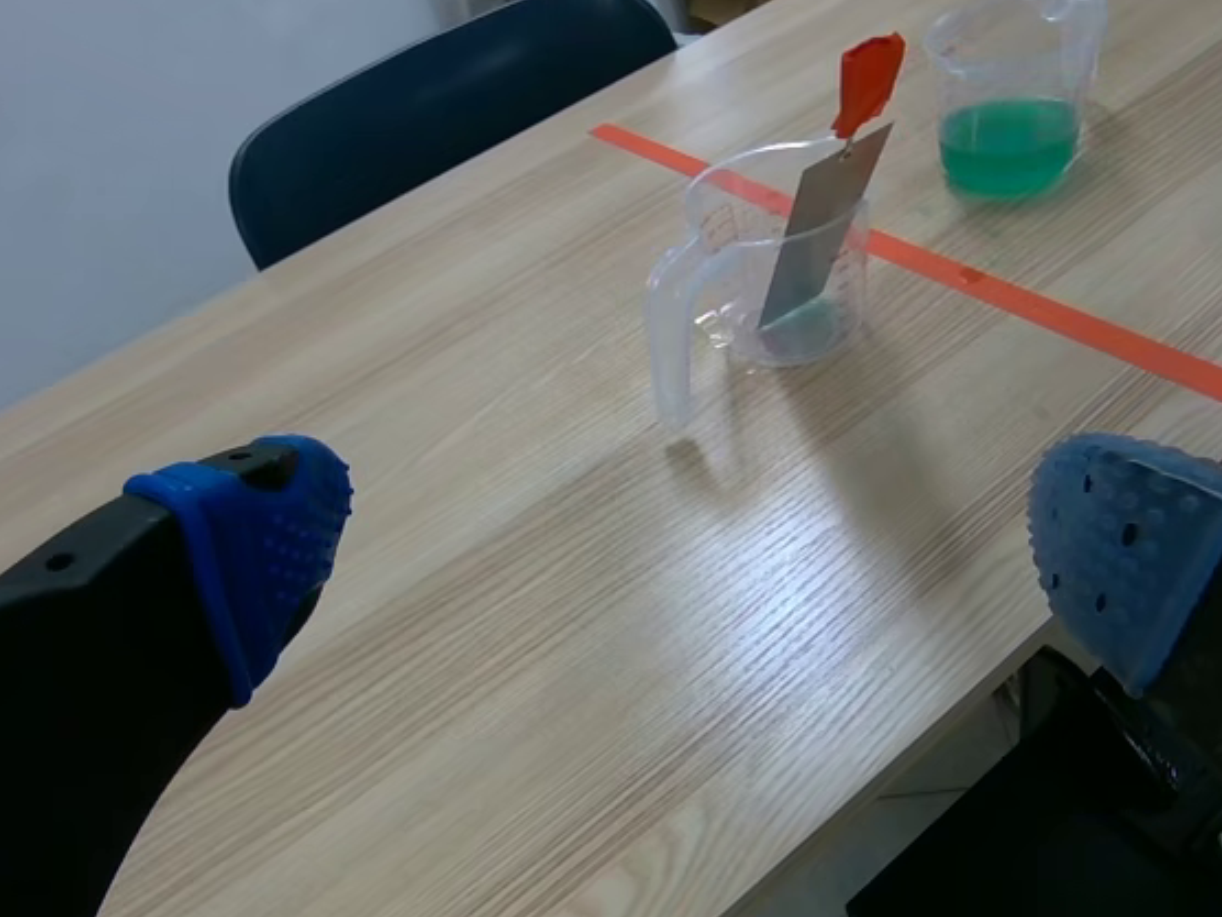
<question>Would the orange-red tag seen at (871, 64) have to move rightward in the image to sit directly above or below the strip?
a) no
b) yes</question>
<answer>b</answer>
<question>To shift a digital zoom from framing the orange-red tag seen at (871, 64) to framing the strip, which horizontal direction must the view pan in the image, left or right?
a) right
b) left</question>
<answer>a</answer>
<question>Suppose the image is rotated 180 degrees. Which of the orange-red tag seen at (871, 64) or the strip would end up nearer the top edge?
a) the orange-red tag
b) the strip</question>
<answer>b</answer>
<question>With x growing to the right, is centre_x minus the green liquid's x greater than zero?
a) no
b) yes</question>
<answer>a</answer>
<question>If the gripper always grabs whichever remaining object is closest to the camera, would it grab the orange-red tag seen at (871, 64) earlier than the green liquid?
a) yes
b) no</question>
<answer>a</answer>
<question>Suppose a person claims the green liquid is closer to the lens than the orange-red tag seen at (871, 64). Is that person right or wrong?
a) wrong
b) right</question>
<answer>a</answer>
